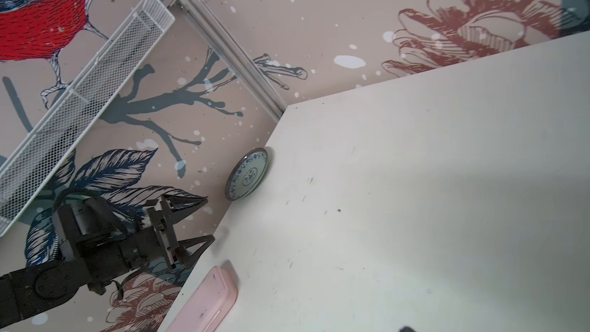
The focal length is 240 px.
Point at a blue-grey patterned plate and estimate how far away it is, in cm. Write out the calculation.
Location: (244, 180)
Edge pixels: (232, 200), (262, 148)
Size in the image = √((262 - 232)² + (200 - 148)²) = 60 px
True size ≈ 14.5 cm
Depth = focal length × true size / size in the image = 240 × 14.5 / 60 = 58.0 cm
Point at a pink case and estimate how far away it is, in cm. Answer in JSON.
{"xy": [201, 314], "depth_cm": 41.5}
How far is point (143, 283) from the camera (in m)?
0.586
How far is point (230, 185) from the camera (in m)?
0.639
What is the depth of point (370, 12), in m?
0.384
